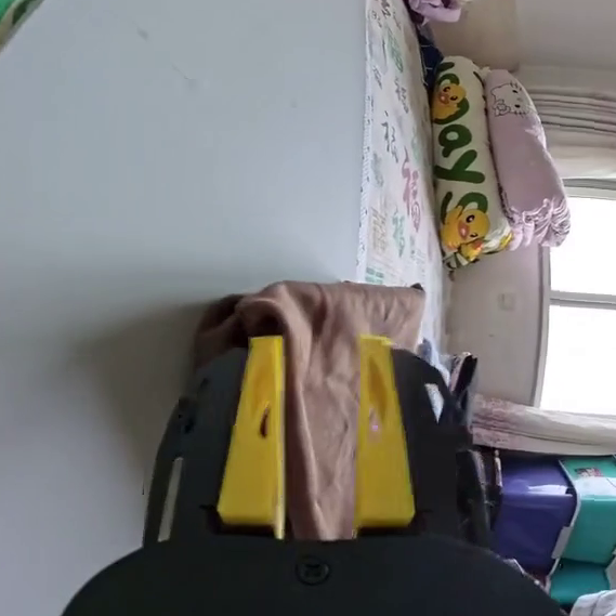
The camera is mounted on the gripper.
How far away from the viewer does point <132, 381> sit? 15.2cm
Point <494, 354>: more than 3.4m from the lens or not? no
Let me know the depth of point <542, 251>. 135.3cm
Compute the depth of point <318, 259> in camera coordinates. 32.4cm
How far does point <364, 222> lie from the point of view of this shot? 45.3cm
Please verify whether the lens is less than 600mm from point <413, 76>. no
